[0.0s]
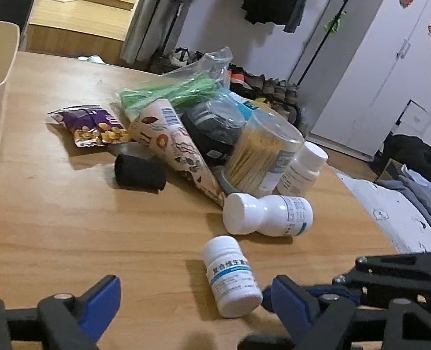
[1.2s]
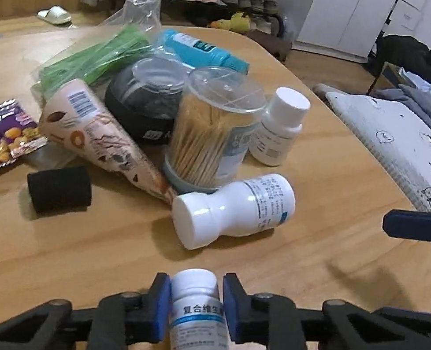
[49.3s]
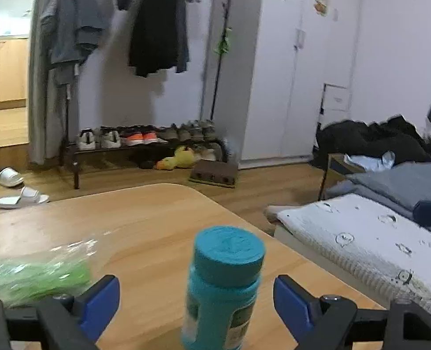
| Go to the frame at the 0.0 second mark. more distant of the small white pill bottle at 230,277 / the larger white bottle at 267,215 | larger white bottle |
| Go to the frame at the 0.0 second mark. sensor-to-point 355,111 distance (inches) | 85.9 |
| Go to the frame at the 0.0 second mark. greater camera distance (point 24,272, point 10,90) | point 10,90 |
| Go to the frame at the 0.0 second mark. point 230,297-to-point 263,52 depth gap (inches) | 80.6 |
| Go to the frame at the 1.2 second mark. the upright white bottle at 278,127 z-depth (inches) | 9.7 |
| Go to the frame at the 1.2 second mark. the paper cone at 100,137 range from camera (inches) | 7.6 |
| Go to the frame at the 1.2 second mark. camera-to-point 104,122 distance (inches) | 7.7 |
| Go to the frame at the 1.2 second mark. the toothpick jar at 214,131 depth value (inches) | 6.9 |
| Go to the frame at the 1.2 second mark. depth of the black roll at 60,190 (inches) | 7.1 |
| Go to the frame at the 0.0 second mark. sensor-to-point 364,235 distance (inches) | 14.0 |
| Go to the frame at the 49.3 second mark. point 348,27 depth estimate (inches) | 93.4 |
